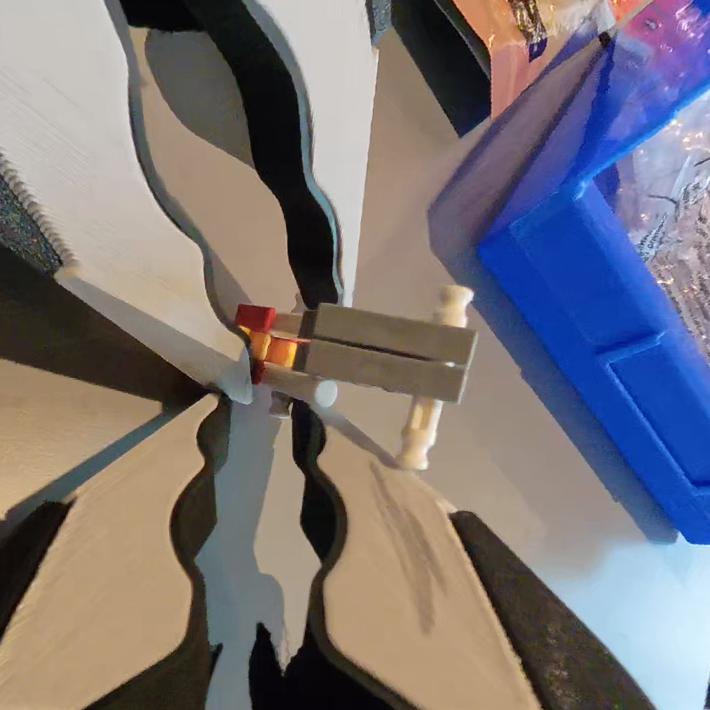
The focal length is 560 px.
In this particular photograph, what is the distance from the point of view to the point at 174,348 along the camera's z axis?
11.2 centimetres

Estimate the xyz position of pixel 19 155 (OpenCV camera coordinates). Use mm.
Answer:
(-47, -27, 77)

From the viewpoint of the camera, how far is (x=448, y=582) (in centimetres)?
7.9

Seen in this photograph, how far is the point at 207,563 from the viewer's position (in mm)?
133

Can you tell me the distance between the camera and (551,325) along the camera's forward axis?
0.25 m

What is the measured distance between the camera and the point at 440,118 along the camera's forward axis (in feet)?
0.89

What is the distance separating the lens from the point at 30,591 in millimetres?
67

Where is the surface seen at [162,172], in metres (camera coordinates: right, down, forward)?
(-0.056, -0.050, 0.165)

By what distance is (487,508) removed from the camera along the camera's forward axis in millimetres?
212

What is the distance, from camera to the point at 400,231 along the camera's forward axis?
22.9 cm

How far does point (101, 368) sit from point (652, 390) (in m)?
0.20

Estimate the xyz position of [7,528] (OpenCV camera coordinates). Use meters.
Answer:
(-0.074, 0.037, 0.106)

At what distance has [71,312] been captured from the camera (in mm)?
132
